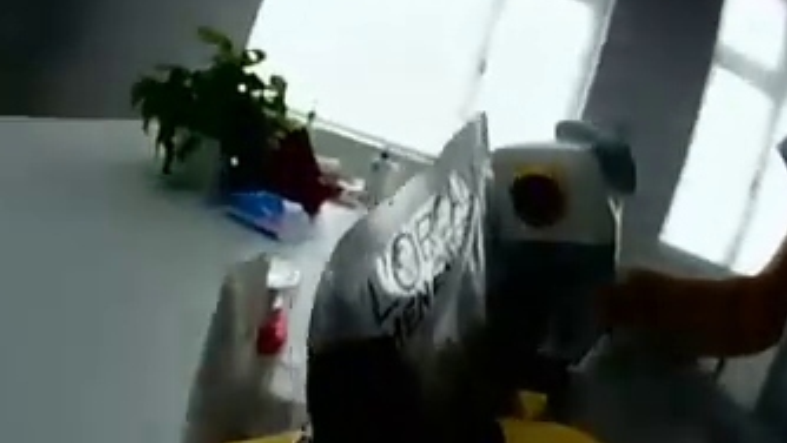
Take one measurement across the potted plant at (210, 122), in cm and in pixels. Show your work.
Real span ≈ 28.7 cm
Edge pixels: (163, 162), (263, 79)
Span in the image = √((263 - 163)² + (162 - 79)²) = 130 px
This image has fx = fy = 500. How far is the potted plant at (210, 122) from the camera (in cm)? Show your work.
Distance from the camera = focal length · real span / span in the image = 500 · 28.7 / 130 = 110.4 cm
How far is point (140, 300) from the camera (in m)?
0.512
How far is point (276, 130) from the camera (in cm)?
108.4
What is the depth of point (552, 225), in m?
0.226
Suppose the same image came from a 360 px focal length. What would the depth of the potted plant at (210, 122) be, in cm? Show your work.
Distance from the camera = focal length · real span / span in the image = 360 · 28.7 / 130 = 79.5 cm
